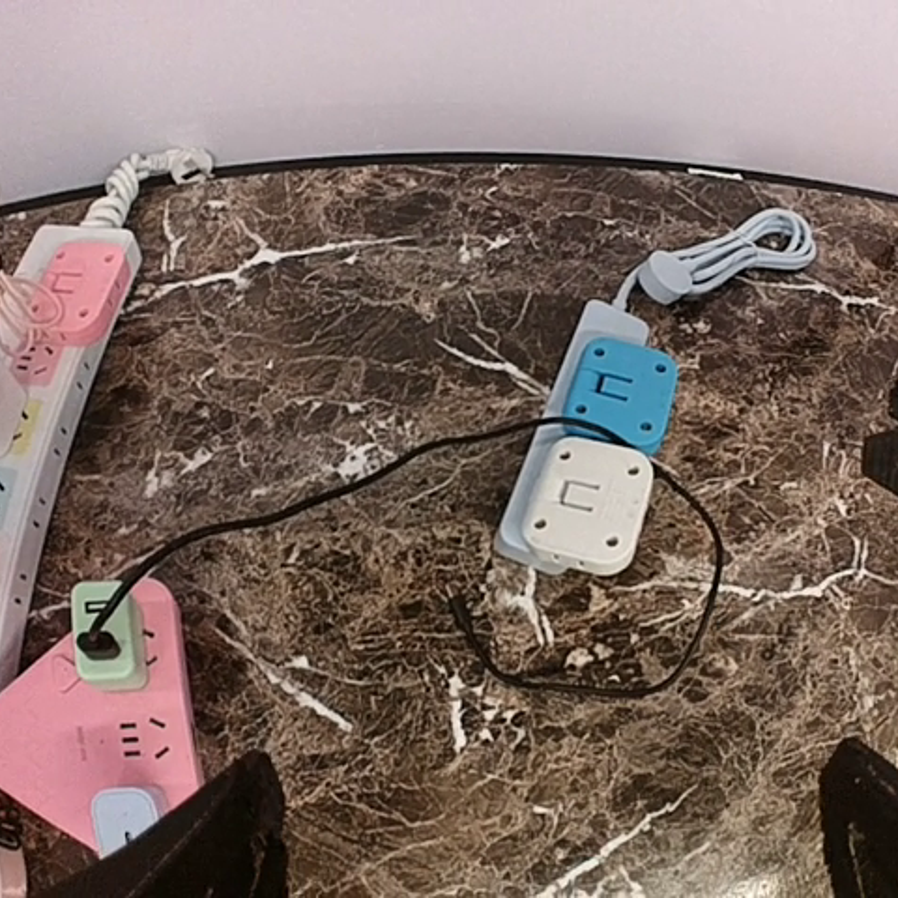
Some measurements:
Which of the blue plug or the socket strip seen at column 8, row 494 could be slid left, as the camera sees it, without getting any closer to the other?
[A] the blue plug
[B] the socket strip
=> B
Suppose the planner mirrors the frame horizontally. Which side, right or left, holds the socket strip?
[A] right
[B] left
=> A
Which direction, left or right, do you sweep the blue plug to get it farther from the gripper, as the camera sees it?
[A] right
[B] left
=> A
